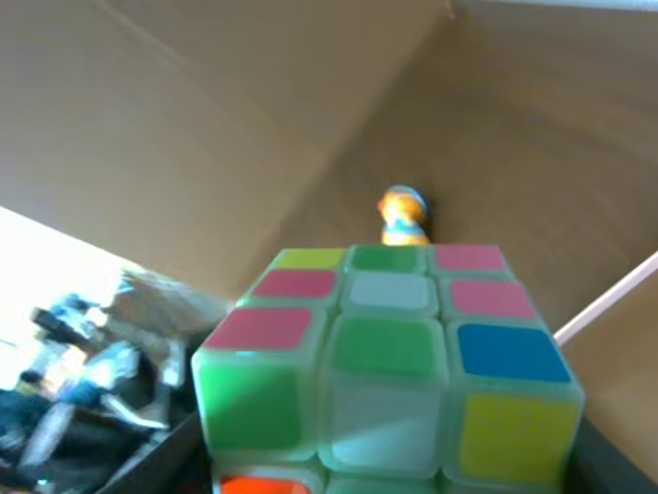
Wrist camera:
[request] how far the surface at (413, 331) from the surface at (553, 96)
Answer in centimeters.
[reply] Around 55.5 cm, point to point.
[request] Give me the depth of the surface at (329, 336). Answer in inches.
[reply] Maybe 2.8 in.
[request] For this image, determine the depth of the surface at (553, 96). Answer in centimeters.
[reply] It's roughly 52.1 cm from the lens.
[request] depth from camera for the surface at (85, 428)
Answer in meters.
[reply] 0.426 m.
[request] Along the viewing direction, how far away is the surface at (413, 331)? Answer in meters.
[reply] It's roughly 0.072 m from the lens.
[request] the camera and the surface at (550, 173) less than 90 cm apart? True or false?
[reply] True
